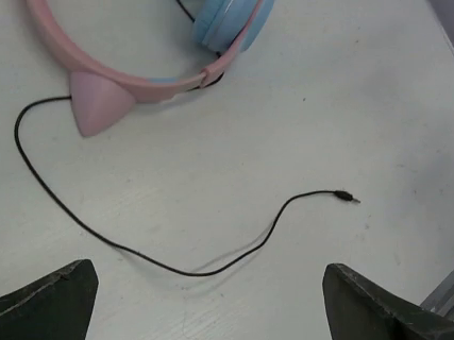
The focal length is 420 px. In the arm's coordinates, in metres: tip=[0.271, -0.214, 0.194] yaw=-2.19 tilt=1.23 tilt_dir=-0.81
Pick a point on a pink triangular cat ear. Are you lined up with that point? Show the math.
Pink triangular cat ear: pixel (101, 101)
Going straight down, the gripper lands at: (97, 311)
Error right in the image ≈ -0.016 m
Error up in the image ≈ 0.159 m
Image right, in the arm's axes = (cos(yaw), sin(yaw)) = (cos(-2.19), sin(-2.19)) = (-0.580, -0.814)
Image up, in the arm's axes = (-sin(yaw), cos(yaw)) = (0.814, -0.580)
Move = error right × image right + error up × image up = -0.016 × (-0.580, -0.814) + 0.159 × (0.814, -0.580) = (0.139, -0.079) m
Goal = tip + move = (0.271, -0.214) + (0.139, -0.079) = (0.410, -0.293) m
Length of the move = √(0.139² + (-0.079)²) = 0.160 m
Lined up (within 0.02 m)? 0.160 ≥ 0.02, so no
